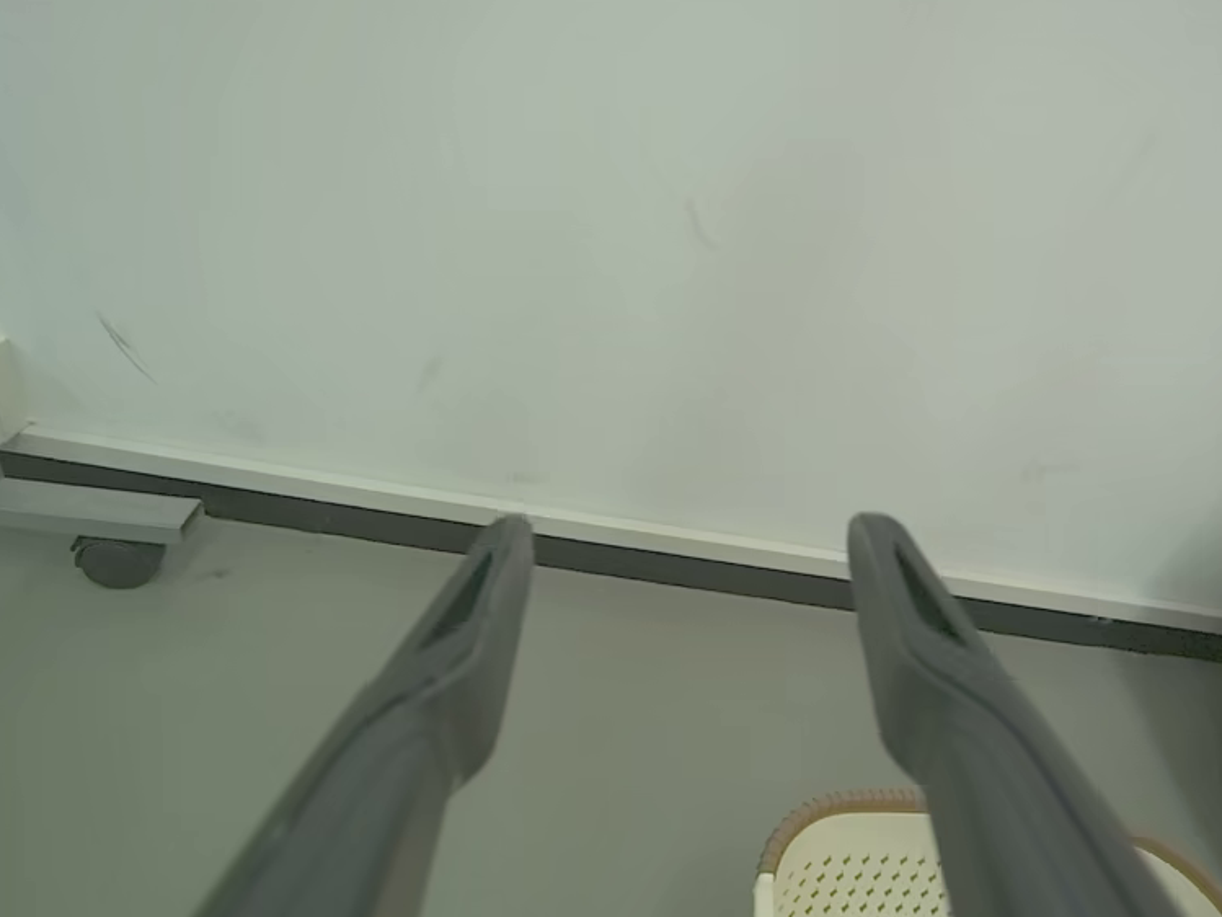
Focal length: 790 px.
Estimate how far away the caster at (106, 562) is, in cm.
61.1
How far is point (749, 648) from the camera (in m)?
0.754
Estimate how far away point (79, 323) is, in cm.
64.1
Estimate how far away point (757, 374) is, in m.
0.675
